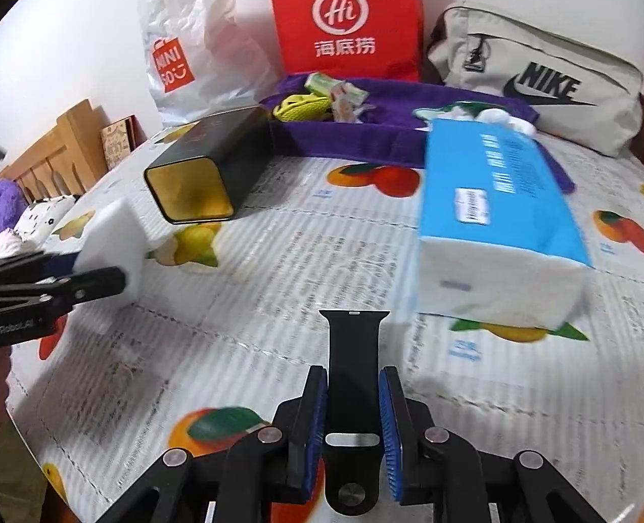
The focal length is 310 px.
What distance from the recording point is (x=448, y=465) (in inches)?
2.31

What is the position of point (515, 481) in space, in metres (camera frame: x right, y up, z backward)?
(0.047, -0.054, -0.051)

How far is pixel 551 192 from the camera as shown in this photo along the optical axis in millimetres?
135

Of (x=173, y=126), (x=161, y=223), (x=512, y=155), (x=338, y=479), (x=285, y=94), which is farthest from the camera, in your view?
(x=173, y=126)

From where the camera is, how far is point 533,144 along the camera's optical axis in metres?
0.18

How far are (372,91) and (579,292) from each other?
0.41 meters

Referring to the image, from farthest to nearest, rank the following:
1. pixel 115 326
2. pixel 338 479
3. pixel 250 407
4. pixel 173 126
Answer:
pixel 173 126 → pixel 115 326 → pixel 250 407 → pixel 338 479

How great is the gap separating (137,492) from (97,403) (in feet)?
0.48

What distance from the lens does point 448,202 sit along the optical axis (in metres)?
0.14

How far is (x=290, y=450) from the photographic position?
72 millimetres

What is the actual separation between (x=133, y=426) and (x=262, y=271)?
130 mm

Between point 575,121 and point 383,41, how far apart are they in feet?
1.01

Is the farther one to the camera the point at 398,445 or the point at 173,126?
the point at 173,126

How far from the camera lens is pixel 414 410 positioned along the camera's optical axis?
9.0 centimetres

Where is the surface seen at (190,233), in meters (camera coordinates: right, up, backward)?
(-0.114, 0.026, -0.253)

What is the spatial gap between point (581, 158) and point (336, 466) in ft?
1.42

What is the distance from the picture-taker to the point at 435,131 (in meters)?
0.20

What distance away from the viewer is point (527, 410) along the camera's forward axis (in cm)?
11.1

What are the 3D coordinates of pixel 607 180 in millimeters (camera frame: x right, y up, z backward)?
(339, 114, -248)

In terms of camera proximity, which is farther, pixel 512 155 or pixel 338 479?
pixel 512 155

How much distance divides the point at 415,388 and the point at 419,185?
0.588 feet

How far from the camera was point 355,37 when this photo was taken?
39.4cm

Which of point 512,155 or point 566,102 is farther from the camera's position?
point 566,102
